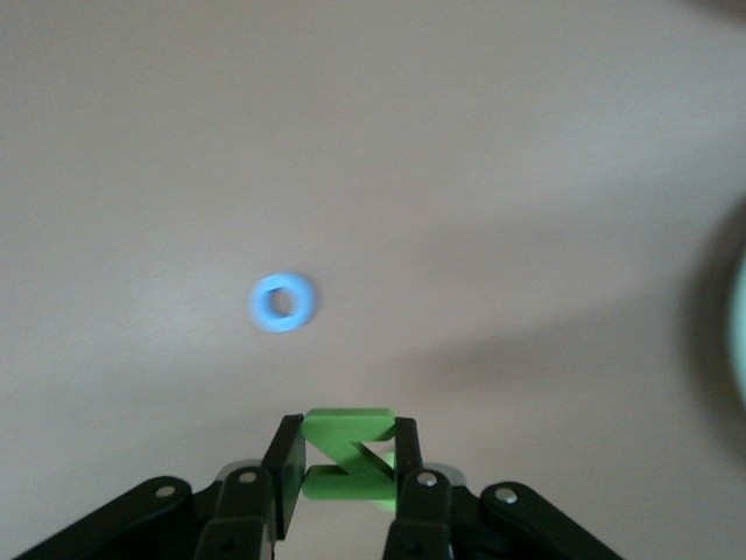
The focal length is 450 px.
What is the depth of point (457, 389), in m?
0.25
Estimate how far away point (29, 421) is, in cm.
26.6
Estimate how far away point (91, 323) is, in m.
0.26
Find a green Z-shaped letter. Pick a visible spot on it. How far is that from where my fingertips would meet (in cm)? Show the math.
Where the fingertips would meet: at (348, 456), depth ≈ 16.4 cm
Green Z-shaped letter: at (338, 432), depth ≈ 14.7 cm
Forward = object depth - fingertip depth = 14.7 - 16.4 = -1.7 cm
Right of the fingertips ≈ -0.2 cm
Down from the fingertips ≈ -1.4 cm
Straight-line distance = √(forward² + right² + down²) = √((-1.7)² + (-0.2)² + (-1.4)²) = 2.2 cm
